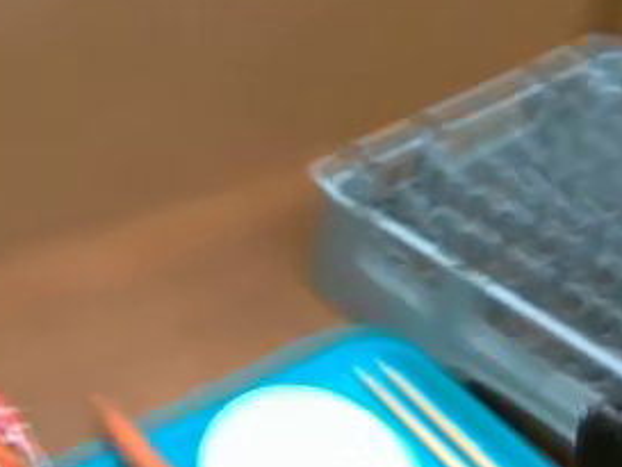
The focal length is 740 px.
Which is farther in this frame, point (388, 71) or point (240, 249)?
point (388, 71)

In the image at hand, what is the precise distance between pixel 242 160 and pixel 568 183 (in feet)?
1.072

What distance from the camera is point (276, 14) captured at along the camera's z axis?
0.709 m

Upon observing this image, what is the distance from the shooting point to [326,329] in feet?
2.031

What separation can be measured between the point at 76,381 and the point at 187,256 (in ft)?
0.553

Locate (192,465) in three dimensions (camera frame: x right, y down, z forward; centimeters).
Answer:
(-8.0, 15.3, 49.9)

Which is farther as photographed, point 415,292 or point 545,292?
point 545,292

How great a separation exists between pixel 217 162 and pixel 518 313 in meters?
0.366

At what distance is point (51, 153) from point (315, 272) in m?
0.256

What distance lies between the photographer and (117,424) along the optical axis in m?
0.482

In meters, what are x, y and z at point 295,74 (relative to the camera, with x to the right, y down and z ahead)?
(-0.018, -0.166, 0.763)

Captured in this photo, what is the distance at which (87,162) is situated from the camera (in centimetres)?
66.6

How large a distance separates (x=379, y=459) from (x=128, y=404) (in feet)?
0.608

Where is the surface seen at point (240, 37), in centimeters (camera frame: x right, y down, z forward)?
(-6.9, -18.9, 69.7)

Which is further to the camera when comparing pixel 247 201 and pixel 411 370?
pixel 247 201

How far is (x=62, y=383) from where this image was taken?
0.543m

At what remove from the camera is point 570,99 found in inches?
35.02

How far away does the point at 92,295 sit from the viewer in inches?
24.44

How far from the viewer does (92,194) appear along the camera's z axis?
68.7 centimetres

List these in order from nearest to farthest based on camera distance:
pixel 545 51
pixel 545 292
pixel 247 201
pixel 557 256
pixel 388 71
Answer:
pixel 545 292 < pixel 557 256 < pixel 247 201 < pixel 388 71 < pixel 545 51

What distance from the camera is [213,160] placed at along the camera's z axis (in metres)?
0.757

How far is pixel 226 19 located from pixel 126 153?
0.520 ft

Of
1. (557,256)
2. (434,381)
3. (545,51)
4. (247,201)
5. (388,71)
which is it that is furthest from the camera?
(545,51)
